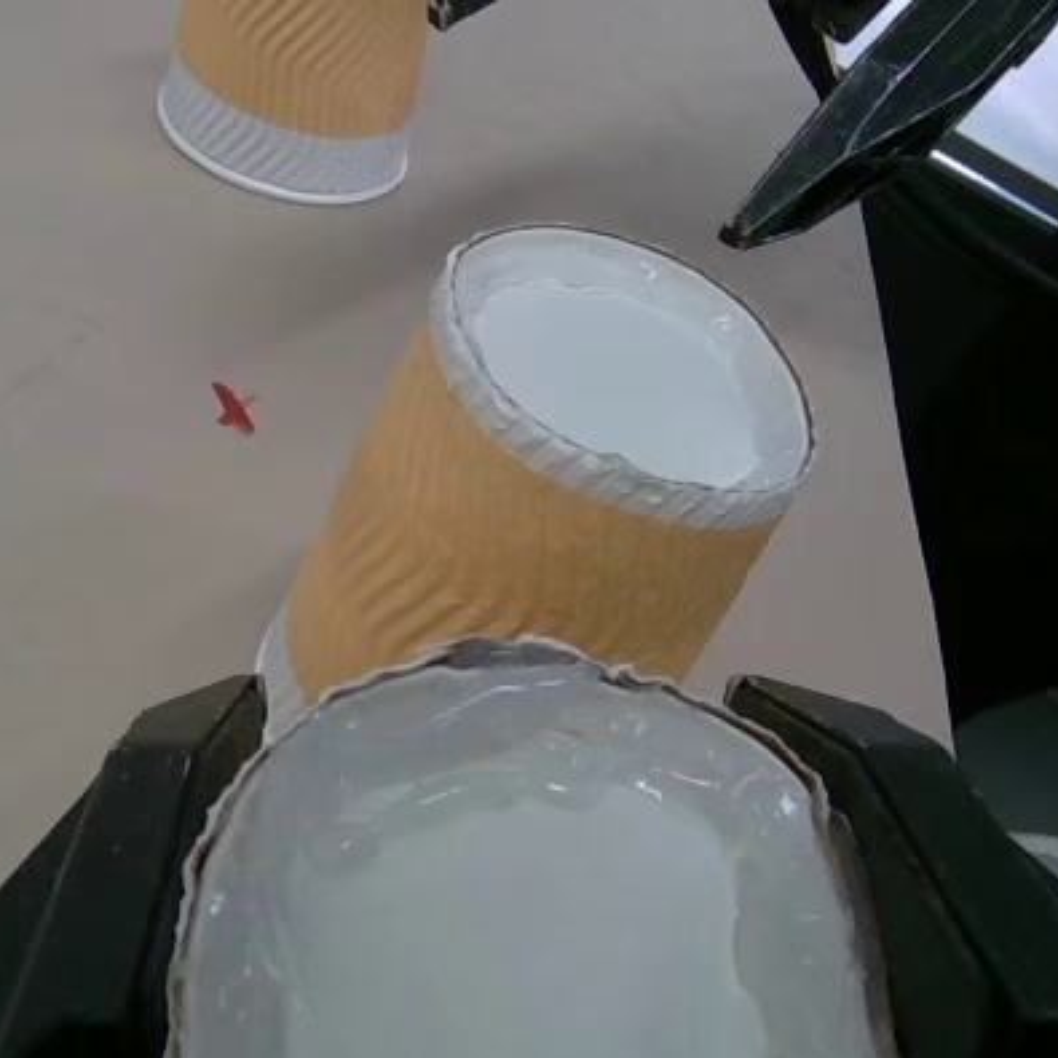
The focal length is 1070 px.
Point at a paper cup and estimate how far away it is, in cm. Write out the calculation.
Position in the image: (287, 95)
Edge pixels: (159, 101), (411, 101)
Span in pixels = 411 - 159 = 252 px
Actual span ≈ 6.7 cm
Distance = focal length × actual span / span in pixels = 1070 × 6.7 / 252 = 28.4 cm
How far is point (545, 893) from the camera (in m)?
0.073
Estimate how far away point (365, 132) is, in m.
0.277
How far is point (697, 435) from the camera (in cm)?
12.6
